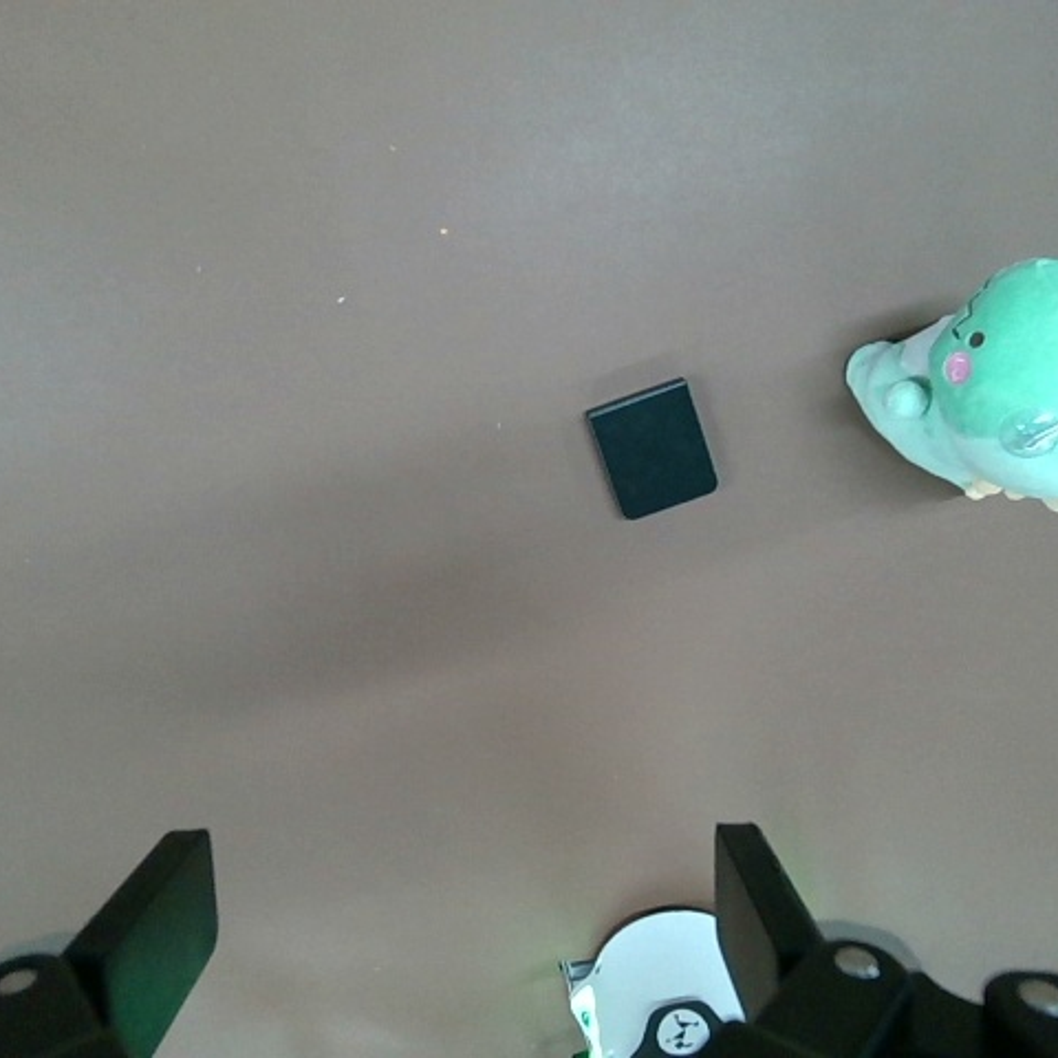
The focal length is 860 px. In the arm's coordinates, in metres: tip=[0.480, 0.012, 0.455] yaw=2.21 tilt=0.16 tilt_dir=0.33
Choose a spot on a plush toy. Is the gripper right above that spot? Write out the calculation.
Plush toy: pixel (1023, 397)
Spot straight below the gripper: (530, 445)
Error right in the image ≈ 0.250 m
Error up in the image ≈ 0.051 m
Image right, in the arm's axes = (cos(yaw), sin(yaw)) = (cos(2.21), sin(2.21)) = (-0.597, 0.803)
Image up, in the arm's axes = (-sin(yaw), cos(yaw)) = (-0.803, -0.597)
Move = error right × image right + error up × image up = 0.250 × (-0.597, 0.803) + 0.051 × (-0.803, -0.597) = (-0.190, 0.170) m
Target = tip + move = (0.480, 0.012) + (-0.190, 0.170) = (0.290, 0.182) m
Length of the move = √((-0.190)² + 0.170²) = 0.255 m
Lined up (within 0.02 m)? 0.255 ≥ 0.02, so no
